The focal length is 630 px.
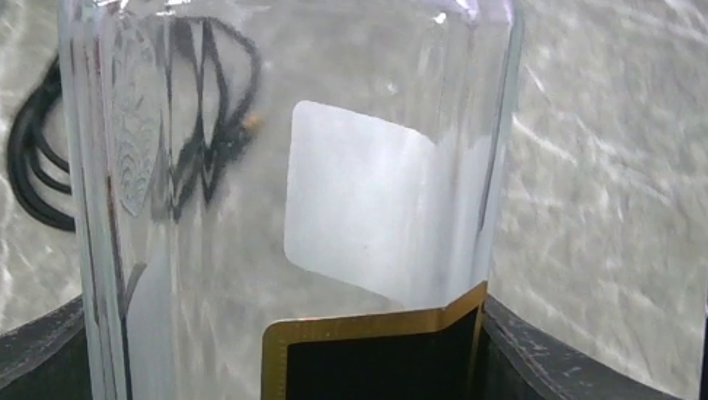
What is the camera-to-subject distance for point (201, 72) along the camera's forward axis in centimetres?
7.9

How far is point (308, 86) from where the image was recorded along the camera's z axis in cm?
8.0

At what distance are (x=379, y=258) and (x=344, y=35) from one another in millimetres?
30

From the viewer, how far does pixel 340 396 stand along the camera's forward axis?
9.3 centimetres

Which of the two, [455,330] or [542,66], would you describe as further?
[542,66]

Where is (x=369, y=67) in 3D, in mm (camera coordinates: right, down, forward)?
(2, -17, 81)

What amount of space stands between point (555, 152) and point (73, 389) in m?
0.34

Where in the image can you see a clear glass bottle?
(290, 74)

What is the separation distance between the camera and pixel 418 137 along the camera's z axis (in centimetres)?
8.3

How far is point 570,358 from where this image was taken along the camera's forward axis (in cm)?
9.4

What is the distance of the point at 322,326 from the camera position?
89 millimetres

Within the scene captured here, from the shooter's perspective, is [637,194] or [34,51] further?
[34,51]

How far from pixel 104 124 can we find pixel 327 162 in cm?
3.0

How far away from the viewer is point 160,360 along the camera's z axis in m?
0.09

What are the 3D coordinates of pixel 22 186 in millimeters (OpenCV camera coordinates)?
(-201, -8, 370)

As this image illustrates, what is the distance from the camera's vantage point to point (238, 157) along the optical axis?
0.08m

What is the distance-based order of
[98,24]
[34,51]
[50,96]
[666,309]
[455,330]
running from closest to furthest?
[98,24]
[455,330]
[666,309]
[50,96]
[34,51]

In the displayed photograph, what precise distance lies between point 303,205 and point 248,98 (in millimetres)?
16
